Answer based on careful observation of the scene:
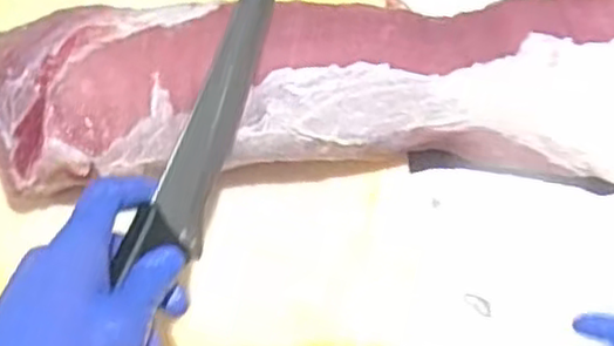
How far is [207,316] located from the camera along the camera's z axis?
562 mm

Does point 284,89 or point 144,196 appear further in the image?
point 284,89

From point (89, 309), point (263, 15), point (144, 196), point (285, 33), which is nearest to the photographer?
point (89, 309)

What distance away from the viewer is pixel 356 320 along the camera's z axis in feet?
1.897

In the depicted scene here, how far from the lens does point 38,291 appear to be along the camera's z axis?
375 mm

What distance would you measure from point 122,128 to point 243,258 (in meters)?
0.123

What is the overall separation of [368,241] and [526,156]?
125mm

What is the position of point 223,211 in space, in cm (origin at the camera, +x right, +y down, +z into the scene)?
(-5.8, 2.7, 56.9)

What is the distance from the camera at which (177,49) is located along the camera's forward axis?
533 millimetres

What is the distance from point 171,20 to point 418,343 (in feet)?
0.921

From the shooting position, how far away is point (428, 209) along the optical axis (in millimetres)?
596

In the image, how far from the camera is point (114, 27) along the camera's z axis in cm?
54.8

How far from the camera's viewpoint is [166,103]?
51.7 cm

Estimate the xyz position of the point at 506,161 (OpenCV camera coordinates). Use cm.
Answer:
(14.1, -0.8, 57.7)

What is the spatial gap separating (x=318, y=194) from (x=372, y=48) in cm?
10.9

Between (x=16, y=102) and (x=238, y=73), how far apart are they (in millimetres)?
155

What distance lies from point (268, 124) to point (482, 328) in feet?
0.696

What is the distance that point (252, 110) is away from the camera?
0.524 m

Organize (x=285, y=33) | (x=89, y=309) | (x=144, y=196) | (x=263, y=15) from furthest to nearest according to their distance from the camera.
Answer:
(x=285, y=33)
(x=263, y=15)
(x=144, y=196)
(x=89, y=309)

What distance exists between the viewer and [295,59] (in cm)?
53.0

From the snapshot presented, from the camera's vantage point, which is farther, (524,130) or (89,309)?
(524,130)

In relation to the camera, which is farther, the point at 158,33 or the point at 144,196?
the point at 158,33

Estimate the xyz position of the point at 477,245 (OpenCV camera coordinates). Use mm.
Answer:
(123, 52, 591)
